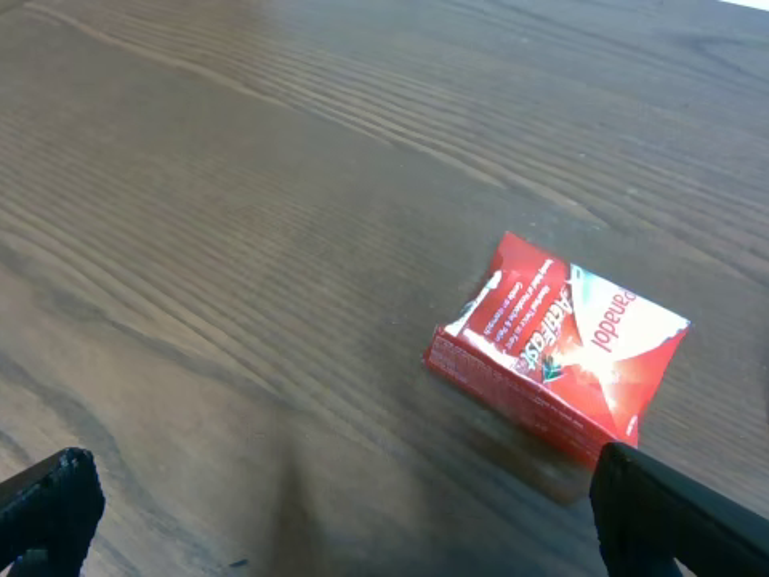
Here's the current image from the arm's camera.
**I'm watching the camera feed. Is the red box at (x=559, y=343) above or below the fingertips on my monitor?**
The red box at (x=559, y=343) appears above the fingertips in the image.

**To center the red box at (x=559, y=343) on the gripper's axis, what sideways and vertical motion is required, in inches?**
Shift 3.5 in right and 1.4 in down.

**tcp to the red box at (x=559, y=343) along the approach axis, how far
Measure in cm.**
10.3 cm ahead.

